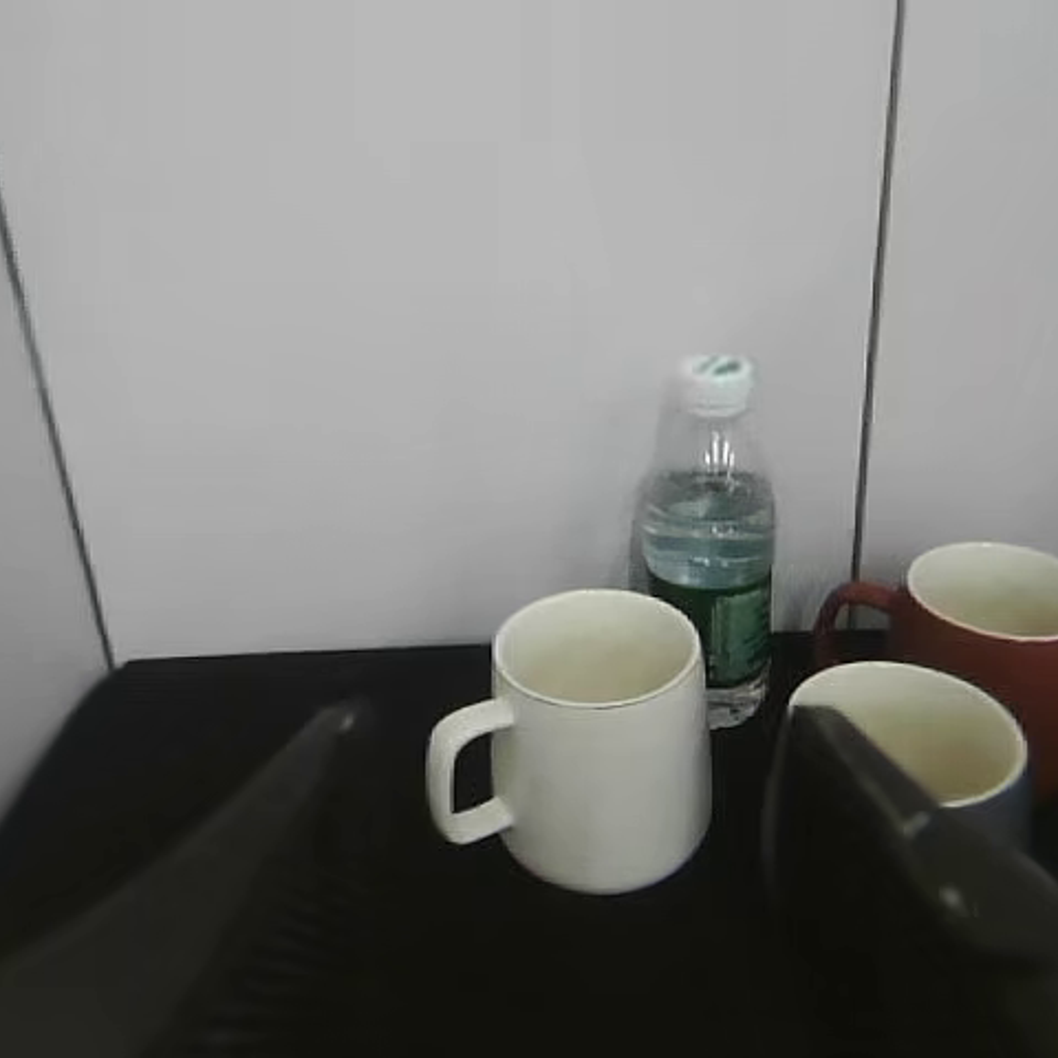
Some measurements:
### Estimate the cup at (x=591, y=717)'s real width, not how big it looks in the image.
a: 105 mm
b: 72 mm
a

